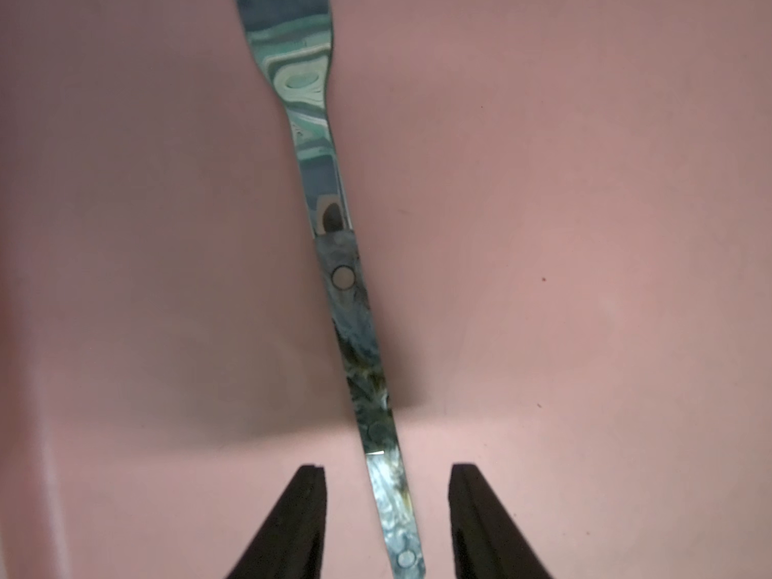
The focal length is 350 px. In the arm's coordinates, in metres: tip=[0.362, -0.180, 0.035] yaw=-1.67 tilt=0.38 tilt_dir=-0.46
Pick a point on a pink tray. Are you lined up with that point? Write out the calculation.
Pink tray: pixel (594, 240)
Spot straight below the gripper: (380, 436)
Error right in the picture ≈ 0.073 m
Error up in the picture ≈ 0.061 m
Picture right, in the arm's axes = (cos(yaw), sin(yaw)) = (cos(-1.67), sin(-1.67)) = (-0.099, -0.995)
Picture up, in the arm's axes = (-sin(yaw), cos(yaw)) = (0.995, -0.099)
Move = error right × picture right + error up × picture up = 0.073 × (-0.099, -0.995) + 0.061 × (0.995, -0.099) = (0.053, -0.079) m
New position = tip + move = (0.362, -0.180) + (0.053, -0.079) = (0.415, -0.259) m
Length of the move = √(0.053² + (-0.079)²) = 0.095 m
Lined up (within 0.02 m)? 0.095 ≥ 0.02, so no
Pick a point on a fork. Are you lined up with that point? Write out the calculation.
Fork: pixel (348, 292)
Spot straight below the gripper: (380, 436)
Error right in the picture ≈ -0.010 m
Error up in the picture ≈ 0.046 m
Picture right, in the arm's axes = (cos(yaw), sin(yaw)) = (cos(-1.67), sin(-1.67)) = (-0.099, -0.995)
Picture up, in the arm's axes = (-sin(yaw), cos(yaw)) = (0.995, -0.099)
Move = error right × picture right + error up × picture up = -0.010 × (-0.099, -0.995) + 0.046 × (0.995, -0.099) = (0.047, 0.005) m
New position = tip + move = (0.362, -0.180) + (0.047, 0.005) = (0.409, -0.175) m
Length of the move = √(0.047² + 0.005²) = 0.047 m
Lined up (within 0.02 m)? 0.047 ≥ 0.02, so no
